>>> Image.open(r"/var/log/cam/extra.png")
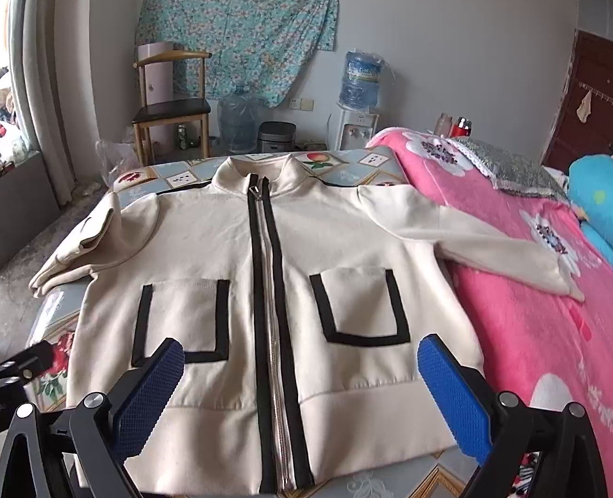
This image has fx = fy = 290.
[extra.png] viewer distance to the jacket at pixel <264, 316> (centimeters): 33.6
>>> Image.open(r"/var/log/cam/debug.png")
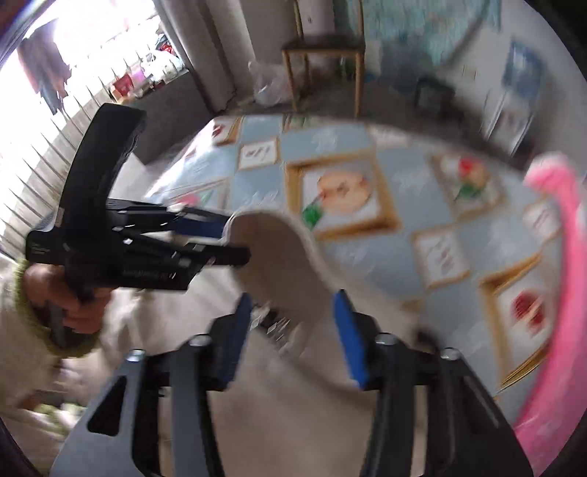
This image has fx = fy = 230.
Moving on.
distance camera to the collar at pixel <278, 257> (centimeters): 19.6
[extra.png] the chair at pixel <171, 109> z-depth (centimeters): 125.0
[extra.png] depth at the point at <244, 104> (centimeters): 166.6
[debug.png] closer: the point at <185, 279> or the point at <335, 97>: point at <185, 279>
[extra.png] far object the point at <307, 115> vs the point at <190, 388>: point at <307, 115>
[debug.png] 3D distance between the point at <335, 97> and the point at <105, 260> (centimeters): 144.7
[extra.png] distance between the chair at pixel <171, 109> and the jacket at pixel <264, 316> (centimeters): 138.0
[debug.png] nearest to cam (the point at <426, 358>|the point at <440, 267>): point at <426, 358>
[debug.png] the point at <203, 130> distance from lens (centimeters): 40.4
